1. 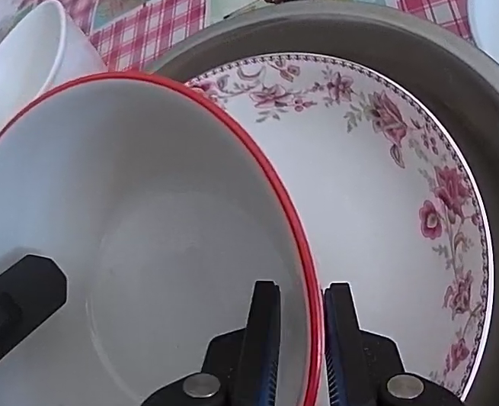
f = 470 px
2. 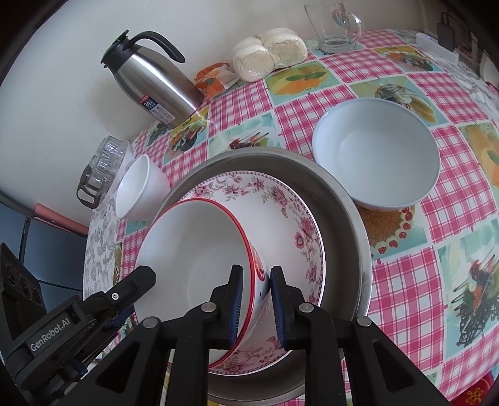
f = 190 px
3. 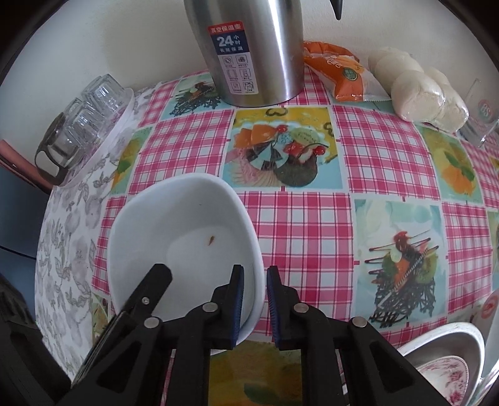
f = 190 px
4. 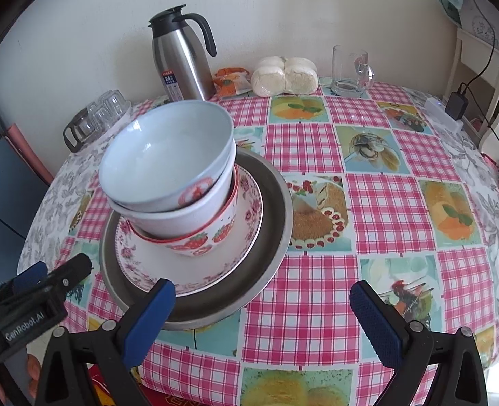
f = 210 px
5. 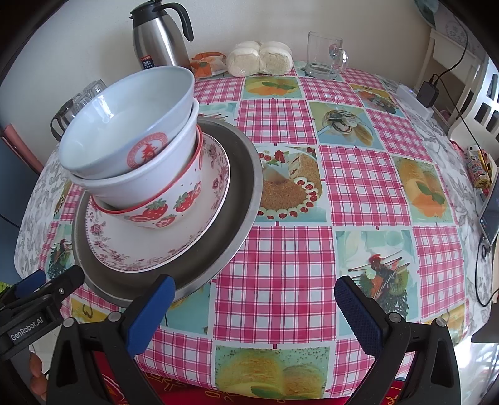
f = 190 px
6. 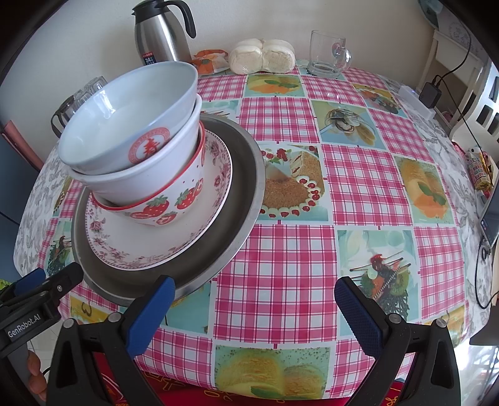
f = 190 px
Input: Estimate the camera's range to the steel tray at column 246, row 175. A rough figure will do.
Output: approx. 7 inches
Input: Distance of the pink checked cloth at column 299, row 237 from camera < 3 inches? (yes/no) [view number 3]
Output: no
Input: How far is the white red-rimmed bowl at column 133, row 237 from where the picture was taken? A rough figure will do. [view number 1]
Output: approx. 6 inches
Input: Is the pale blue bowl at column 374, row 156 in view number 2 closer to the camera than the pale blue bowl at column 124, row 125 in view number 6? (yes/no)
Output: no
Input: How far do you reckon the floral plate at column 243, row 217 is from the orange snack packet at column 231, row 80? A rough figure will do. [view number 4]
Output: approx. 15 inches
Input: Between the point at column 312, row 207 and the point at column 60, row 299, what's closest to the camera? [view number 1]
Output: the point at column 60, row 299
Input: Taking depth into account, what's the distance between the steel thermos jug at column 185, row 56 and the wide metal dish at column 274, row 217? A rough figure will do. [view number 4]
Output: approx. 17 inches
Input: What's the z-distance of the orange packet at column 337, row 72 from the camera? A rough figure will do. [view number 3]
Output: approx. 6 inches
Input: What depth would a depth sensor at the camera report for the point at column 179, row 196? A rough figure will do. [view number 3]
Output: approx. 5 inches
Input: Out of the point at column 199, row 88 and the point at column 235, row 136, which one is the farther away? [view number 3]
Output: the point at column 199, row 88
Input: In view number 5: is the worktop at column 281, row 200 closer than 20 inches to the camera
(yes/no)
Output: yes
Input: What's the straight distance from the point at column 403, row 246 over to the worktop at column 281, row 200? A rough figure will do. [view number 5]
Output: approx. 7 inches
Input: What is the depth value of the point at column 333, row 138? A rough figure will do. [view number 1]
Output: approx. 7 inches
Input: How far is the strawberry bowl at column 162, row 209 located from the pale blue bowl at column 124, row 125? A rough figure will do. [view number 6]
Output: approx. 3 inches
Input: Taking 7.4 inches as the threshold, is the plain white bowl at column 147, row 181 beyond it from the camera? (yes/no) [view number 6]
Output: no
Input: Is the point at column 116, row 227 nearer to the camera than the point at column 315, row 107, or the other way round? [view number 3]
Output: the point at column 116, row 227
